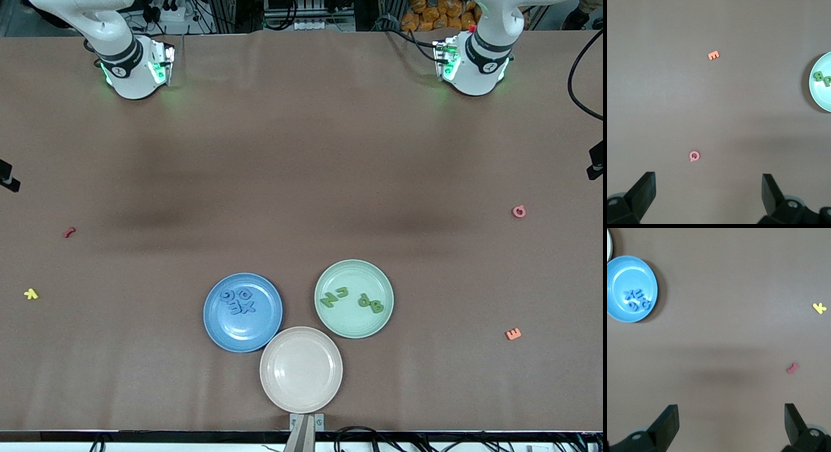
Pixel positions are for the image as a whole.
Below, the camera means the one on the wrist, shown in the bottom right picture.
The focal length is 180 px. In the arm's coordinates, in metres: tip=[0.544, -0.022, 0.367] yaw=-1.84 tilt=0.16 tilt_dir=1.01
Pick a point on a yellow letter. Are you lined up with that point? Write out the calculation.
Yellow letter: at (819, 308)
Going straight down, the gripper lands at: (758, 352)
Offset right in the picture ~ 0.167 m
Offset up in the picture ~ 0.121 m
Picture right, in the arm's axes = (cos(yaw), sin(yaw)) = (cos(-1.84), sin(-1.84)) = (-0.266, -0.964)
Picture up, in the arm's axes = (-sin(yaw), cos(yaw)) = (0.964, -0.266)
Move = offset right * picture right + offset up * picture up = 0.167 * (-0.266, -0.964) + 0.121 * (0.964, -0.266) = (0.072, -0.193) m
Goal = tip + move = (0.544, -0.022) + (0.072, -0.193) = (0.616, -0.215) m
Distance to move = sqrt(0.072**2 + (-0.193)**2) = 0.206 m
Lined up (within 0.02 m)? 0.206 >= 0.02, so no
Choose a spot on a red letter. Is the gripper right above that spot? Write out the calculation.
Red letter: at (792, 368)
Going straight down, the gripper lands at: (758, 352)
Offset right in the picture ~ 0.097 m
Offset up in the picture ~ -0.046 m
Picture right, in the arm's axes = (cos(yaw), sin(yaw)) = (cos(-1.84), sin(-1.84)) = (-0.266, -0.964)
Picture up, in the arm's axes = (-sin(yaw), cos(yaw)) = (0.964, -0.266)
Move = offset right * picture right + offset up * picture up = 0.097 * (-0.266, -0.964) + (-0.046) * (0.964, -0.266) = (-0.070, -0.081) m
Goal = tip + move = (0.544, -0.022) + (-0.070, -0.081) = (0.474, -0.103) m
Distance to move = sqrt((-0.070)**2 + (-0.081)**2) = 0.107 m
Lined up (within 0.02 m)? 0.107 >= 0.02, so no
